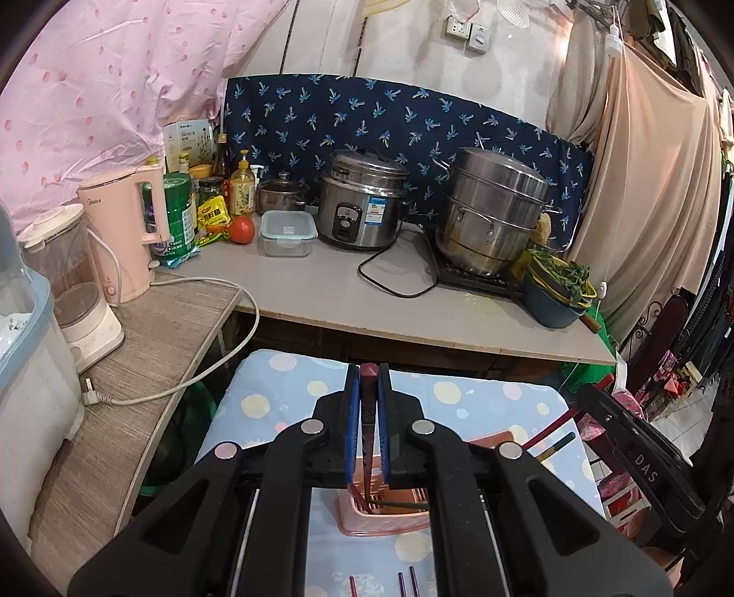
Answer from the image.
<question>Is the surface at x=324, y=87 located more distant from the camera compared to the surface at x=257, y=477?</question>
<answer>Yes.</answer>
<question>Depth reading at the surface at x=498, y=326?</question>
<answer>Approximately 25.2 inches.</answer>
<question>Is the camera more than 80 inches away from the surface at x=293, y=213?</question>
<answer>No.</answer>
